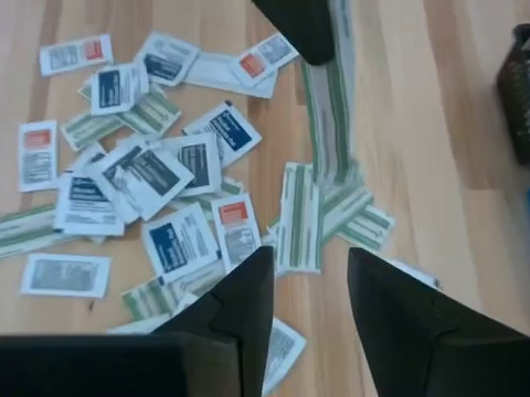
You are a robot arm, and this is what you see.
How far is the striped packet near [18, 233] from where the picture was taken in inches? Leave out the unit.
Answer: 11.0
Find the depth of the thin white packet near [35, 138]. Give it in inches. Leave out the unit.
Answer: 11.9
Tell me if the thin white packet near [35, 138] would slide into a 0.5 inches opening without touching the sides. True or false?
Answer: false
